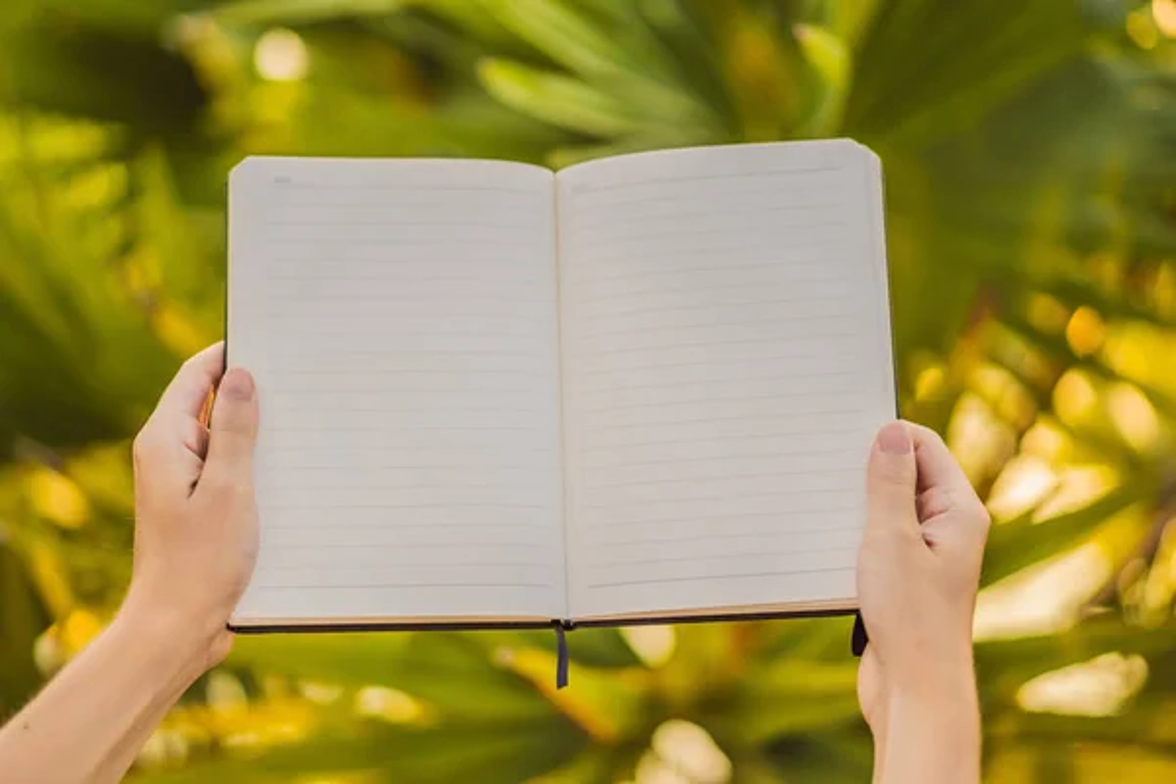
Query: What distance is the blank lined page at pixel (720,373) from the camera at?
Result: About 805 mm
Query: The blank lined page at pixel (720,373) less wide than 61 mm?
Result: Nope
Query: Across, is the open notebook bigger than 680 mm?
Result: Nope
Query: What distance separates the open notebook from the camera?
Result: About 819 mm
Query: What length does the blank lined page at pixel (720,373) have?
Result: About 205 mm
